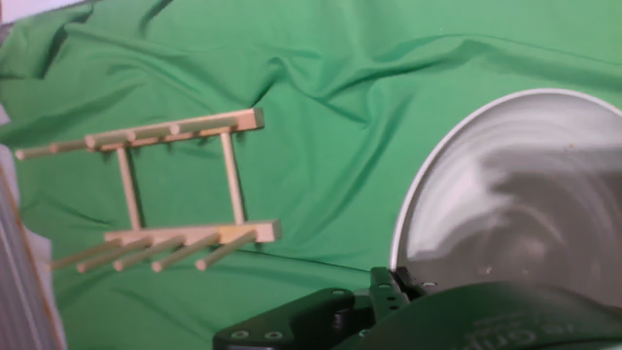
| the spot at (180, 71) z-depth | 18 in |
| front-most of the spot at (224, 32), the spot at (449, 94) | The spot at (449, 94) |
| depth reading for the spot at (345, 272) | 17 in |
| camera-to-spot at (134, 134) distance | 14 in |
| distance between the spot at (224, 32) and the spot at (345, 272) | 10 in |
| lens-to-spot at (88, 177) distance | 20 in |
| point-to-point distance the spot at (134, 134)–the spot at (88, 177) | 8 in |
